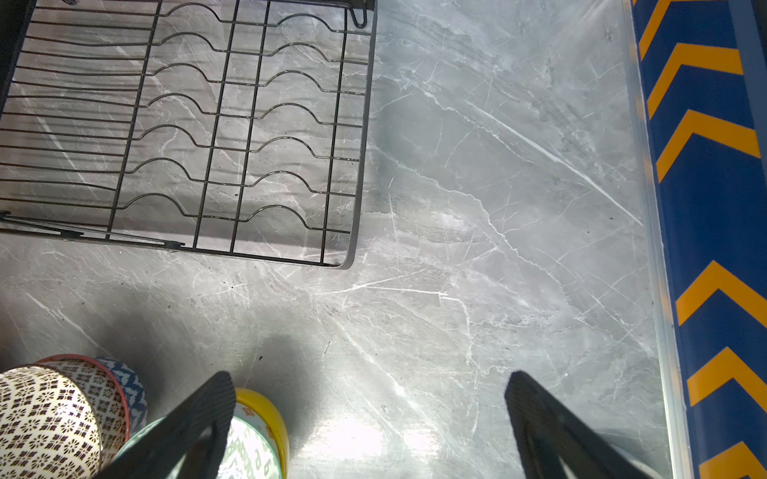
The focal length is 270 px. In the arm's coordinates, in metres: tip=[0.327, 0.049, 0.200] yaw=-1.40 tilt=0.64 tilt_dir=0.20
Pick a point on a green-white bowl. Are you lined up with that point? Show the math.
Green-white bowl: pixel (245, 452)
Going straight down, the gripper lands at: (375, 316)
Error right in the picture ≈ -0.091 m
Error up in the picture ≈ -0.078 m
Picture right, in the arm's axes = (cos(yaw), sin(yaw)) = (cos(-1.40), sin(-1.40)) = (0.170, -0.985)
Picture up, in the arm's axes = (-sin(yaw), cos(yaw)) = (0.985, 0.170)
Move = error right × picture right + error up × picture up = -0.091 × (0.170, -0.985) + (-0.078) × (0.985, 0.170) = (-0.092, 0.076) m
Target = tip + move = (0.327, 0.049) + (-0.092, 0.076) = (0.235, 0.125) m
Distance to move = √((-0.092)² + 0.076²) = 0.119 m
Lined up (within 0.02 m)? 0.119 ≥ 0.02, so no
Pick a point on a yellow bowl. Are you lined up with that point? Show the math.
Yellow bowl: pixel (265, 414)
Going straight down, the gripper lands at: (375, 316)
Error right in the picture ≈ -0.089 m
Error up in the picture ≈ -0.068 m
Picture right, in the arm's axes = (cos(yaw), sin(yaw)) = (cos(-1.40), sin(-1.40)) = (0.170, -0.985)
Picture up, in the arm's axes = (-sin(yaw), cos(yaw)) = (0.985, 0.170)
Move = error right × picture right + error up × picture up = -0.089 × (0.170, -0.985) + (-0.068) × (0.985, 0.170) = (-0.082, 0.076) m
Target = tip + move = (0.327, 0.049) + (-0.082, 0.076) = (0.245, 0.125) m
Distance to move = √((-0.082)² + 0.076²) = 0.112 m
Lined up (within 0.02 m)? 0.112 ≥ 0.02, so no
